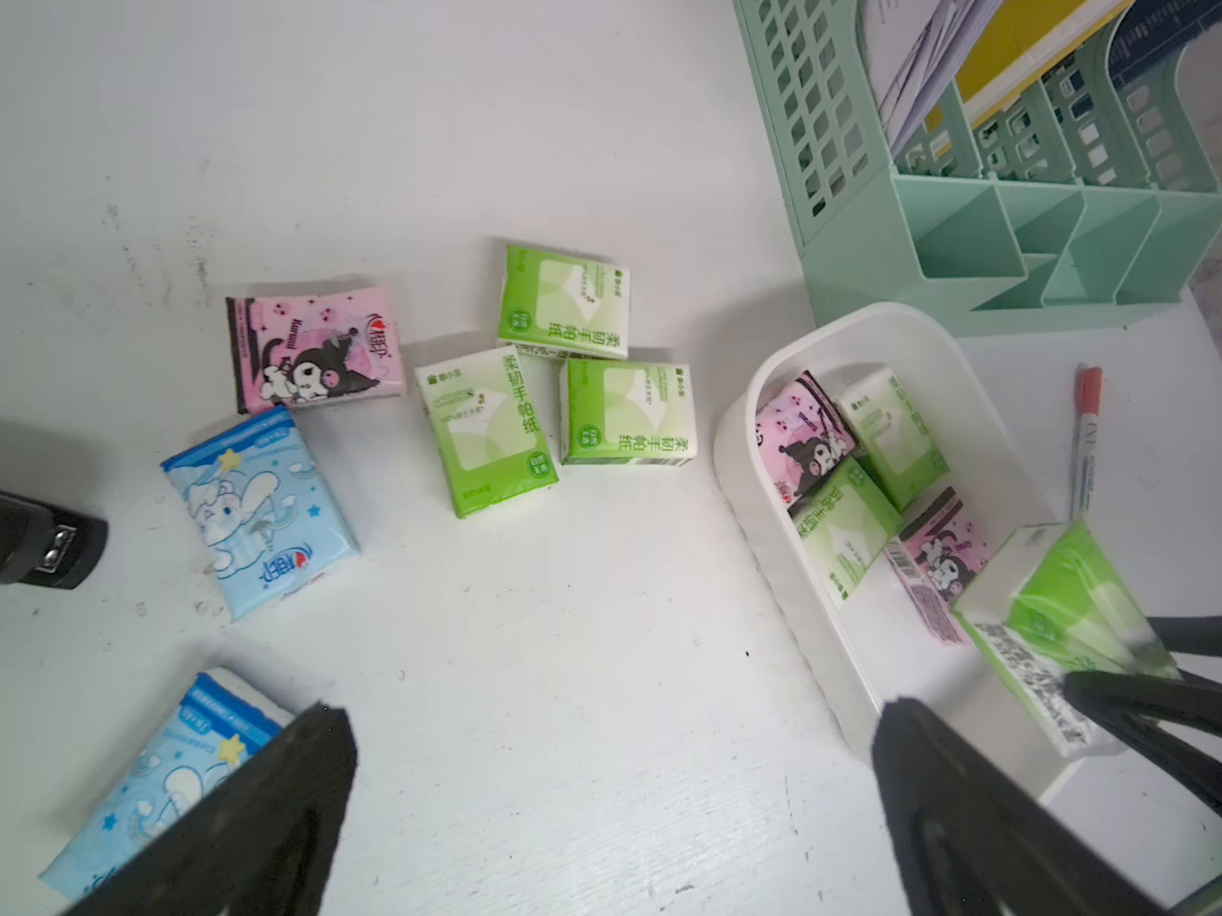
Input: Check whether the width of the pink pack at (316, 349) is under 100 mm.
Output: yes
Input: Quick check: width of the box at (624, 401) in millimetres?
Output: 53
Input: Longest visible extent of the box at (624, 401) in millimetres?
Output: 74
